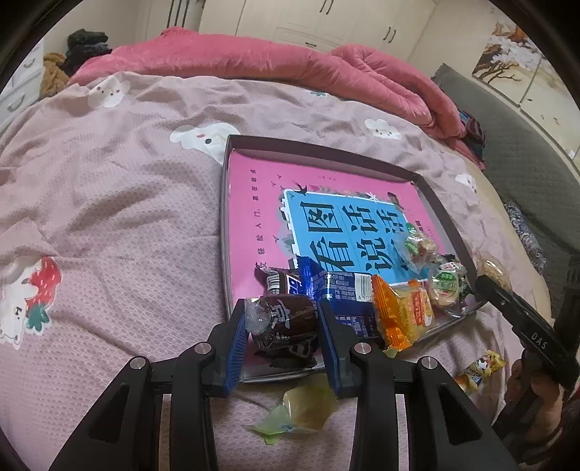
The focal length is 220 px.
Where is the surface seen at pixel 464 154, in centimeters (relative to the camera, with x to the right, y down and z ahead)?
(111.4, -58.2, 97.0)

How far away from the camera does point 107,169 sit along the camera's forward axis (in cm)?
16.4

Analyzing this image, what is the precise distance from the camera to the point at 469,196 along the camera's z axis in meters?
0.364

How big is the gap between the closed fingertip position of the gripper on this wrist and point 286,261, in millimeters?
59

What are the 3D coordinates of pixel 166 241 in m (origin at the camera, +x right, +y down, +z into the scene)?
(-0.092, -0.005, 0.156)

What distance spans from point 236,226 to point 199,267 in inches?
1.98

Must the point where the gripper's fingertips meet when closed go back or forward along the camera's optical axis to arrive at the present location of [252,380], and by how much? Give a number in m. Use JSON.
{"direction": "back", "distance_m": 0.027}

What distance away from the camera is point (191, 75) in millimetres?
385

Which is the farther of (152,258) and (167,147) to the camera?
(167,147)

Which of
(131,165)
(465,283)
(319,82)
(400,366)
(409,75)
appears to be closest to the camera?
(400,366)

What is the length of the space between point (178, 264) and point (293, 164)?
180 mm

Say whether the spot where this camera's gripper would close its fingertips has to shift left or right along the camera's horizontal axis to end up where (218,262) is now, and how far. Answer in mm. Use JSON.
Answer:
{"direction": "left", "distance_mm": 50}

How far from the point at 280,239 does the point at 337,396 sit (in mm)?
144

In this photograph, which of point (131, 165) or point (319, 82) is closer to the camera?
point (131, 165)

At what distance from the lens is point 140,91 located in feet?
0.839

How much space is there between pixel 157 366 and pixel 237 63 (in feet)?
2.066

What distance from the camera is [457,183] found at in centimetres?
38.8

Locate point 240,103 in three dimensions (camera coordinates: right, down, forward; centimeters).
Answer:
(-7.4, -23.7, 30.8)

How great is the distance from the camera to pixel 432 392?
0.050m

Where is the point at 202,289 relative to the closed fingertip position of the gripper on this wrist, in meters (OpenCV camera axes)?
(-0.058, -0.006, 0.016)

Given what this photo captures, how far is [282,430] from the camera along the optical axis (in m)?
0.097

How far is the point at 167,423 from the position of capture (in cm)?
8.8

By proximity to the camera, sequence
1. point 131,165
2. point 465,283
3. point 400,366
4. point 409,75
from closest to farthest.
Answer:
point 400,366, point 131,165, point 465,283, point 409,75

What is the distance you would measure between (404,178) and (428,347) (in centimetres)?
25.5

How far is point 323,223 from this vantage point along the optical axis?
22.0 cm

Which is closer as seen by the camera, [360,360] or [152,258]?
[360,360]

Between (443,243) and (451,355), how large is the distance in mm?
165
